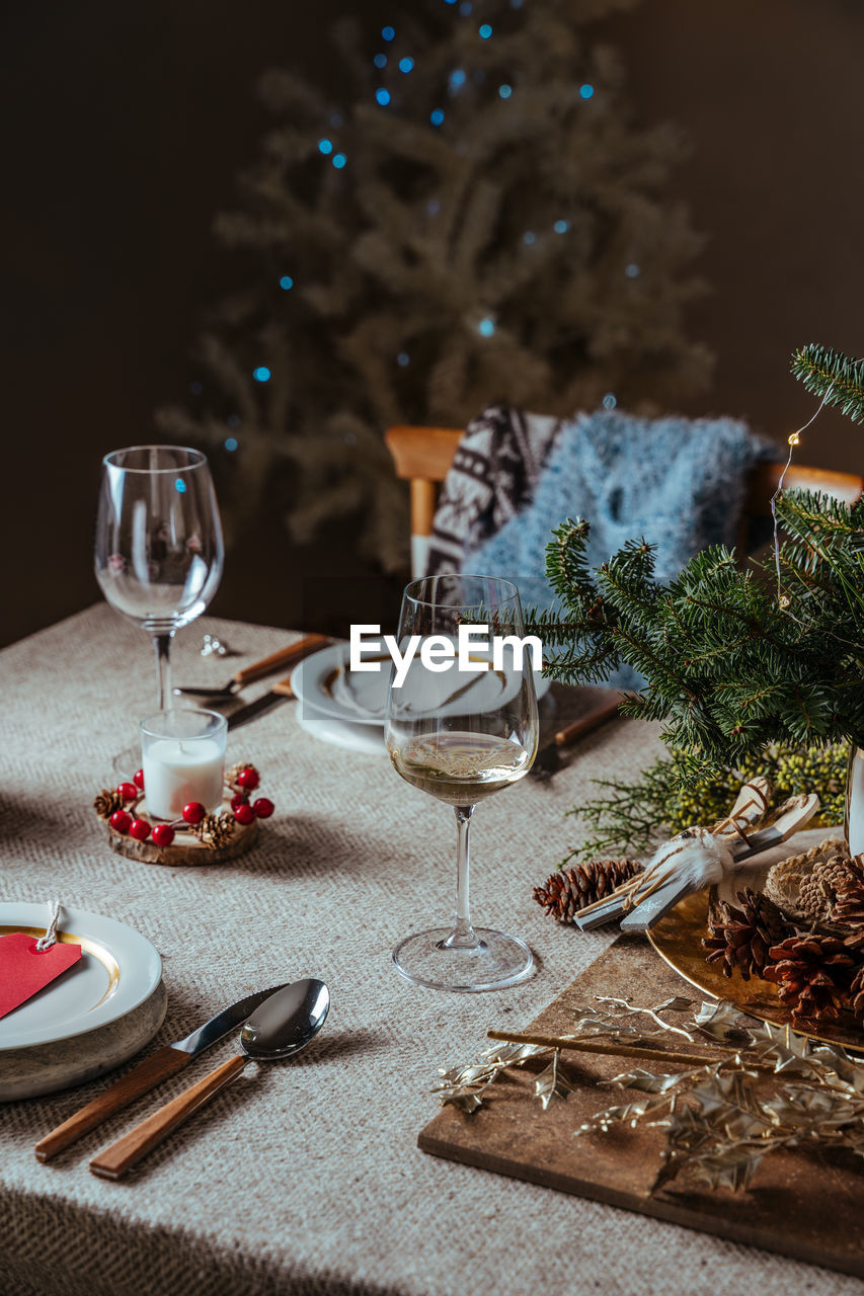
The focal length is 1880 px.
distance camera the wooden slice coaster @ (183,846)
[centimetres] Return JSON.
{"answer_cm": 120.8}
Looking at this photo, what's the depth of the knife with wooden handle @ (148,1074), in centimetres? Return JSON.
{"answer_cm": 97.6}
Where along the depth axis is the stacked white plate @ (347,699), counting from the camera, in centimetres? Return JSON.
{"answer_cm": 144.2}
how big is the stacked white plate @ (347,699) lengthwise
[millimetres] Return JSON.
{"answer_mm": 187}
